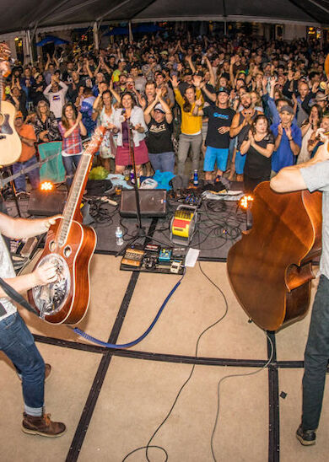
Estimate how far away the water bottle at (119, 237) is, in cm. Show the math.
Endpoints: (118, 226), (120, 246)
Actual size: about 26.8 cm
Apparent size = sqrt((120 - 118)^2 + (246 - 226)^2) = 20 px
Focal length: about 370 px
Distance from the camera = focal length * actual size / apparent size = 370 * 26.8 / 20 = 495.8 cm
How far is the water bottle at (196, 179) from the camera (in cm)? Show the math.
Endpoints: (195, 170), (195, 186)
Actual size: about 26.4 cm
Apparent size = 186 - 170 = 16 px
Distance from the camera = focal length * actual size / apparent size = 370 * 26.4 / 16 = 610.5 cm
